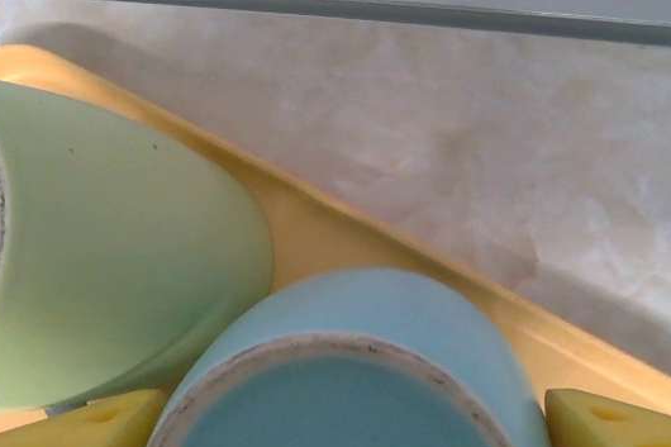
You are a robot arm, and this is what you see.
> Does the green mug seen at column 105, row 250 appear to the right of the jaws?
no
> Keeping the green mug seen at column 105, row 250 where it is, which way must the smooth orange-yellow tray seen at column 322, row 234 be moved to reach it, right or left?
left
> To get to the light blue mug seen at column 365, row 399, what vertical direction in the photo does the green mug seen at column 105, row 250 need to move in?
down
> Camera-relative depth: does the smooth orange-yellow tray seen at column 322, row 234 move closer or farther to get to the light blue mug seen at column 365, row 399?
closer
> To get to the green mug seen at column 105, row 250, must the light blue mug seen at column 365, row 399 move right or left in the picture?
left
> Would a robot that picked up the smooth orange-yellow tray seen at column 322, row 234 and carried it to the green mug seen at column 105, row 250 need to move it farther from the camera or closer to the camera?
closer
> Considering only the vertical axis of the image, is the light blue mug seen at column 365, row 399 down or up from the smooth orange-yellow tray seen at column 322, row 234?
down
